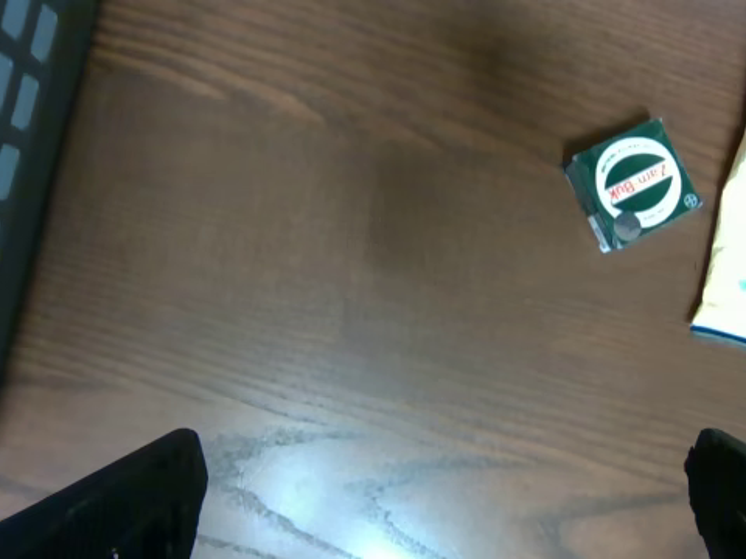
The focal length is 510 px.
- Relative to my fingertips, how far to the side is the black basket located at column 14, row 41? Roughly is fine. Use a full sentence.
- To line the gripper up with the black basket located at column 14, row 41, it needs to move 20 cm to the left.
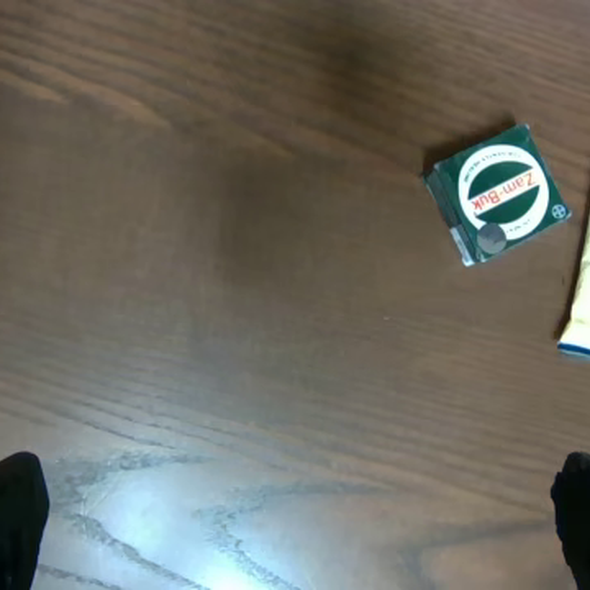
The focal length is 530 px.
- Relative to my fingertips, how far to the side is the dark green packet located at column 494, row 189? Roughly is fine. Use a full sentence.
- To line the gripper up with the dark green packet located at column 494, row 189, it needs to move 11 cm to the right.
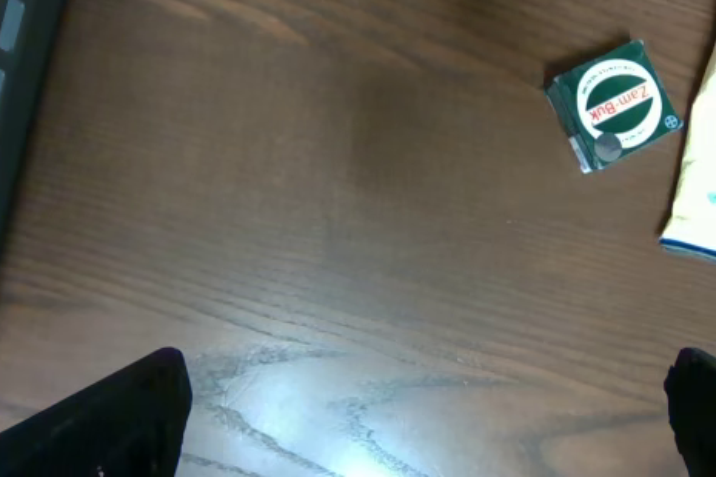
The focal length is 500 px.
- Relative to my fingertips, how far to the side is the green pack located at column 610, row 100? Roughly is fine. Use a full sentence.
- To line the gripper up with the green pack located at column 610, row 100, it needs to move 11 cm to the right.
